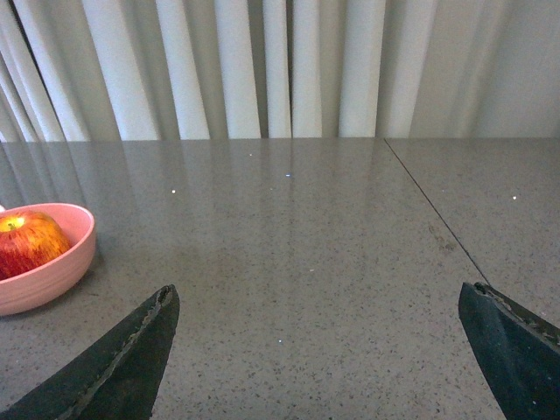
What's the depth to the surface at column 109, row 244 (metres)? ~0.392 metres
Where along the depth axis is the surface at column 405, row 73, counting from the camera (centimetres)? ~64.5 centimetres
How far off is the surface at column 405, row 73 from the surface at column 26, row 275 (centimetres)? ~65.0 centimetres
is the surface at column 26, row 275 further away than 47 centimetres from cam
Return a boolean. false
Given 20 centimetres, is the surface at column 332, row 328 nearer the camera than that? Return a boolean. false
